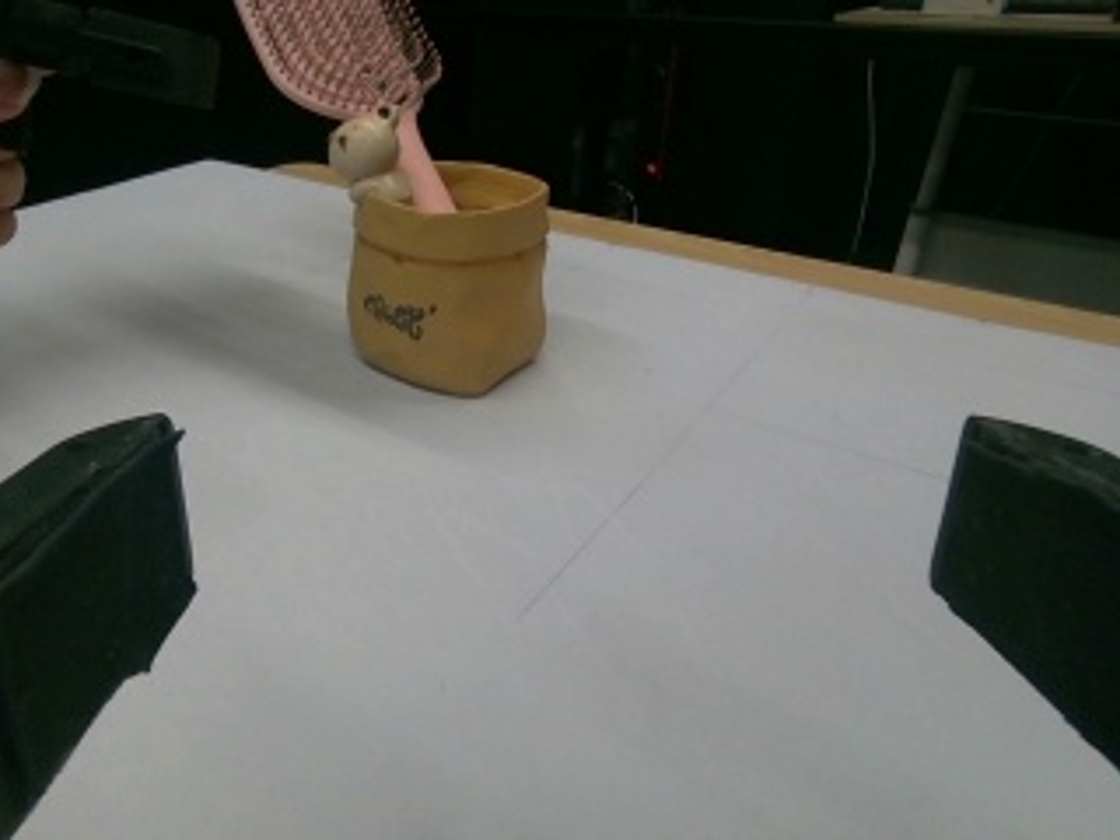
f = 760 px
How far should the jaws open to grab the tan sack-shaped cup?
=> 7.7 cm.
